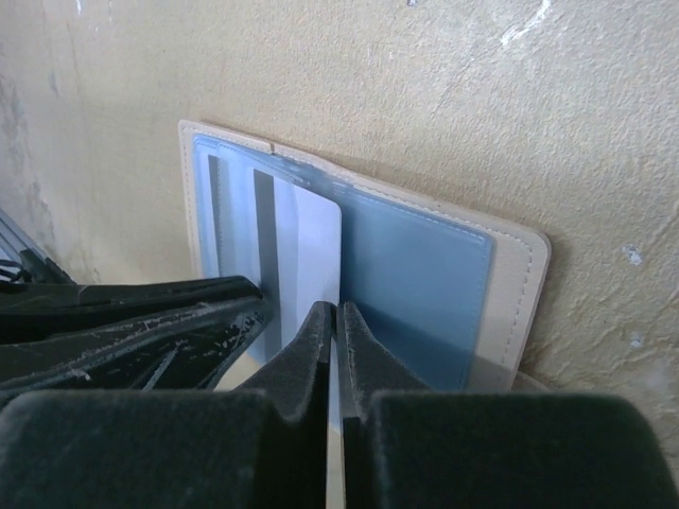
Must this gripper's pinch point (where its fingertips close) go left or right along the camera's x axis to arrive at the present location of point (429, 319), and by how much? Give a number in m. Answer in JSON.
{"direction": "right", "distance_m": 0.028}

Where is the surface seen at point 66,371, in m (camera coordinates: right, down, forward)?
(-0.075, 0.032, 0.126)

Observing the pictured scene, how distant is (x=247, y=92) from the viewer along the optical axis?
171 millimetres

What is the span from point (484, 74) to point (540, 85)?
1.4 cm

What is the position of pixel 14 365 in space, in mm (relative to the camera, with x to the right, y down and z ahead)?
(-86, 29, 121)

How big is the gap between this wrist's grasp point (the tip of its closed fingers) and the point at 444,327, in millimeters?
36

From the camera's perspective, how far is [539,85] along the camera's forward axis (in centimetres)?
10.0

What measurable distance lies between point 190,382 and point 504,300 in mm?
110

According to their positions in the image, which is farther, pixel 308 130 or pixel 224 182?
pixel 224 182

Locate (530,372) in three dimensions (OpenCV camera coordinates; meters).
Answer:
(0.051, 0.031, 0.121)

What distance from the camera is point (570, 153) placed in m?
0.099

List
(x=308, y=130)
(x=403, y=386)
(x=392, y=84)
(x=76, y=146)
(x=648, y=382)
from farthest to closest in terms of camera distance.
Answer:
1. (x=76, y=146)
2. (x=308, y=130)
3. (x=392, y=84)
4. (x=648, y=382)
5. (x=403, y=386)

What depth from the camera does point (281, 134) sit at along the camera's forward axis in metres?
0.164

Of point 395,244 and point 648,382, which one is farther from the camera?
point 395,244

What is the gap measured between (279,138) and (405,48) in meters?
0.061

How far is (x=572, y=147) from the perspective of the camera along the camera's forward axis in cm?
9.9

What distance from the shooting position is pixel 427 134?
0.123m

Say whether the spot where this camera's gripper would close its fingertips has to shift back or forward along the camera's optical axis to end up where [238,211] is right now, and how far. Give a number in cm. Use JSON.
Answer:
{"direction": "forward", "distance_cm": 4.2}

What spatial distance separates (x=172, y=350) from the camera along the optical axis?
0.150 meters

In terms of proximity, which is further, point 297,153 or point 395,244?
point 297,153

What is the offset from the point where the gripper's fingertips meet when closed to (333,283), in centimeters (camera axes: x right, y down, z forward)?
(0.0, -0.8, 0.7)

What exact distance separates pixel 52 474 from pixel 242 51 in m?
0.163

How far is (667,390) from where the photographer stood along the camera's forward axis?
0.322 ft

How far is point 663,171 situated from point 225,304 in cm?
13.2

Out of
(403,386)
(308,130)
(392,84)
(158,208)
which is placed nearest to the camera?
(403,386)

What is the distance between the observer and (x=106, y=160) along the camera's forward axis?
286 mm

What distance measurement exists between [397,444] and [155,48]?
22.4 centimetres
